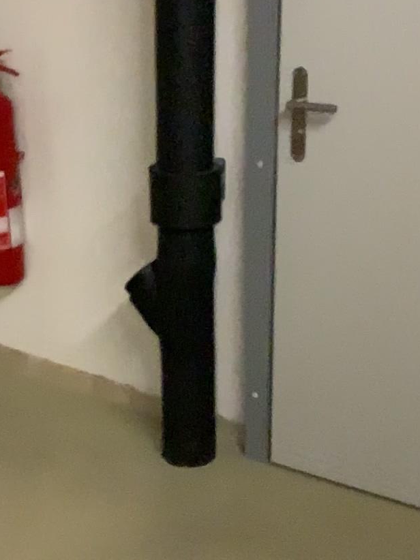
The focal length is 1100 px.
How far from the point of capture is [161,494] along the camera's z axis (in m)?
2.89

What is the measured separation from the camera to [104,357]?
11.2 ft

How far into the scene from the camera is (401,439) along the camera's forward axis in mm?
2801

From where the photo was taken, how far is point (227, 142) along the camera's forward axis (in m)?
2.90

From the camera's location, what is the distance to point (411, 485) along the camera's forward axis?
2.82m

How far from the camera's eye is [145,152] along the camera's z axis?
3.08m

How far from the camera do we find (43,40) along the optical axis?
10.6 ft

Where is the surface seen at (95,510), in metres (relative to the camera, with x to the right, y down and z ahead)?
(-0.30, 0.59, 2.82)

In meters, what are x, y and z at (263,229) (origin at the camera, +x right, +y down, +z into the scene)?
(0.14, -0.14, 2.95)

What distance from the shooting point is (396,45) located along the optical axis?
2.52 m

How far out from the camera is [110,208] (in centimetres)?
323
